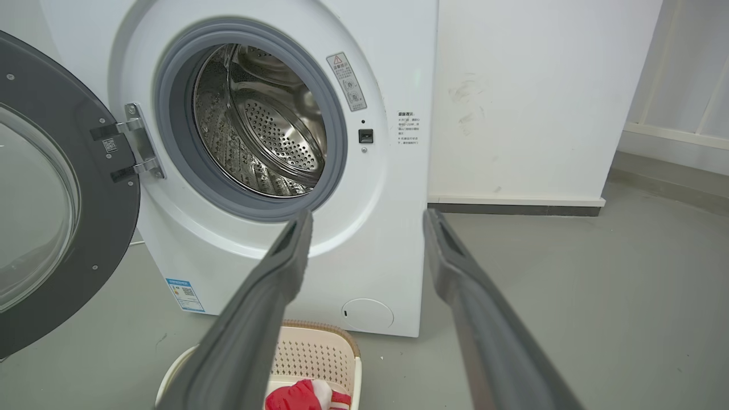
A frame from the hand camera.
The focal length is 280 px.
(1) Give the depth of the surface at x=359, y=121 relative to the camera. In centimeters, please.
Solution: Maybe 43.1 cm.
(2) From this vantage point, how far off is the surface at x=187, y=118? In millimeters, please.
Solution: Depth: 531 mm.
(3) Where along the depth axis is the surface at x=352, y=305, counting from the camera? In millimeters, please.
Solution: The depth is 614 mm.
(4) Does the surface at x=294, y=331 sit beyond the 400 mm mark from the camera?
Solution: Yes
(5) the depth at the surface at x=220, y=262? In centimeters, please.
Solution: That's 61.7 cm.
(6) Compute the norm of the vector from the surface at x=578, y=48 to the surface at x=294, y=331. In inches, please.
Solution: My estimate is 42.7 in.
